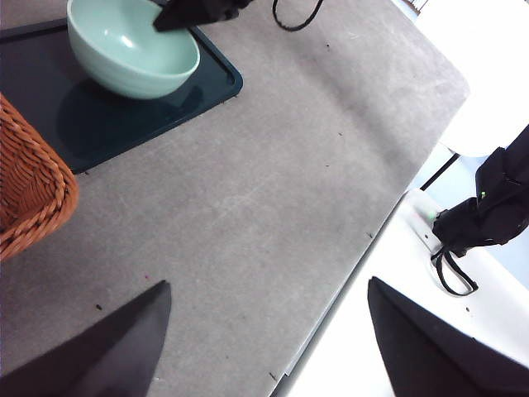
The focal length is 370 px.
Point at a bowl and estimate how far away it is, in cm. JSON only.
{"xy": [138, 50], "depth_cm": 41.2}
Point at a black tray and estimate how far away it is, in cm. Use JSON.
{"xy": [91, 124], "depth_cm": 36.4}
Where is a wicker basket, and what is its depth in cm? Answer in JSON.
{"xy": [39, 190], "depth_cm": 27.2}
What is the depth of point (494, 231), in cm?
45.5
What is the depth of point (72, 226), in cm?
31.5
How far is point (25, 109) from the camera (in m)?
0.340
